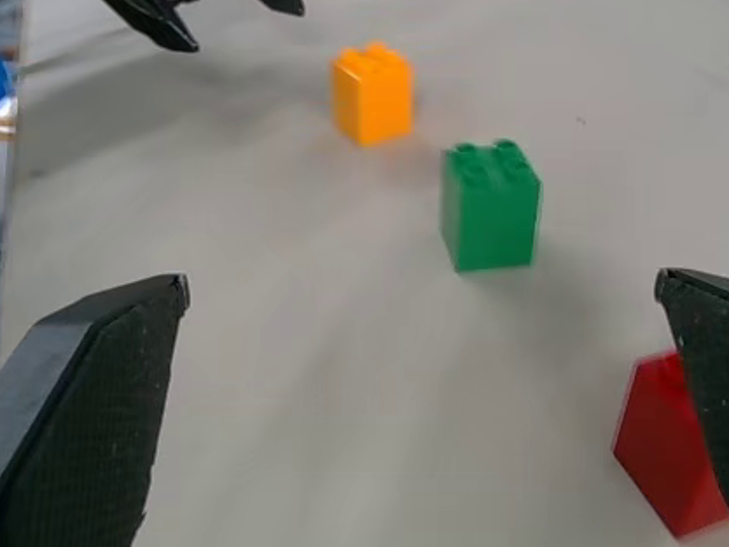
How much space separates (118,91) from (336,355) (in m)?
0.259

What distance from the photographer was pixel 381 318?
0.252 m

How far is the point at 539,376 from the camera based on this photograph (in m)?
0.226

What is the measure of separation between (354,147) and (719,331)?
28.0 cm

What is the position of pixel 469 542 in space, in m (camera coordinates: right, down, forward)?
(0.028, 0.070, 0.183)

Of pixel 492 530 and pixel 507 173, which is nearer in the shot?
pixel 492 530

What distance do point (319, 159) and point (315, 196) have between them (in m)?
0.033

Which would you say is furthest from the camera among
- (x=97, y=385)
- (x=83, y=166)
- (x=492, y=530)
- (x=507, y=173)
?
(x=83, y=166)

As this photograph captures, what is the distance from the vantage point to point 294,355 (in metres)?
0.240

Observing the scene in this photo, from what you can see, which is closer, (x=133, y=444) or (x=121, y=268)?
(x=133, y=444)

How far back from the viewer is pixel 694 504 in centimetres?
16.9

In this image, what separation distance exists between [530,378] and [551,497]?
0.044m

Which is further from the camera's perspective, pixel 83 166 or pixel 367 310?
pixel 83 166

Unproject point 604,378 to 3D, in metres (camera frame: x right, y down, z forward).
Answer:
(0.078, 0.034, 0.223)

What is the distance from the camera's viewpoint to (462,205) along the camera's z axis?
251 mm

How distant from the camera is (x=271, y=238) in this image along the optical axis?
29.4 centimetres

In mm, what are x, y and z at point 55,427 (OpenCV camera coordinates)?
(-29, 14, 65)

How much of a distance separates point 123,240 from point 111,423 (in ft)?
0.778

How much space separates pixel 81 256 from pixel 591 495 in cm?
21.9

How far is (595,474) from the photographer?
0.195 metres

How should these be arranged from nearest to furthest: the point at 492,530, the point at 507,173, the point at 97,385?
the point at 97,385
the point at 492,530
the point at 507,173

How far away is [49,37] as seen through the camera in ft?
1.611

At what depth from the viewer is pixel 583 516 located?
186 mm
